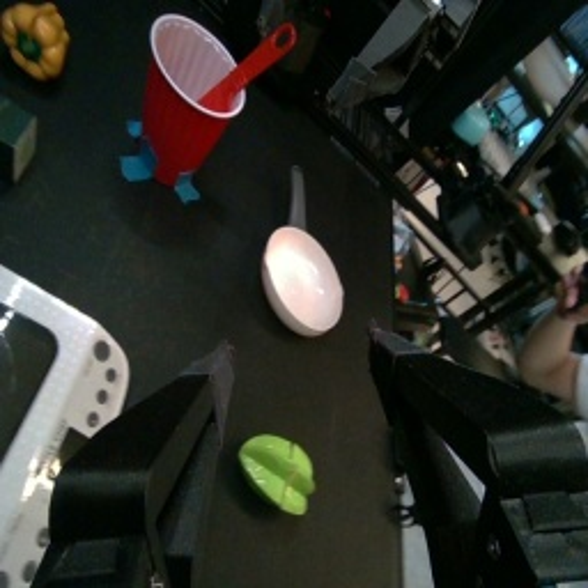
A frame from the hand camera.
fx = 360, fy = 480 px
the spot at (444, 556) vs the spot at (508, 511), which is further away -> the spot at (444, 556)
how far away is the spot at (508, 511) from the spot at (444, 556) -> 3.7 cm
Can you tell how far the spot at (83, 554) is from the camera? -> 6.8 cm
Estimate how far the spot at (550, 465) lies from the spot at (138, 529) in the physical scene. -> 8.2 cm
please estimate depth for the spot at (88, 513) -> 6.9 cm
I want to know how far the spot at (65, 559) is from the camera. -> 6.8 cm
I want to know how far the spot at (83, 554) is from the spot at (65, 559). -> 0.4 cm
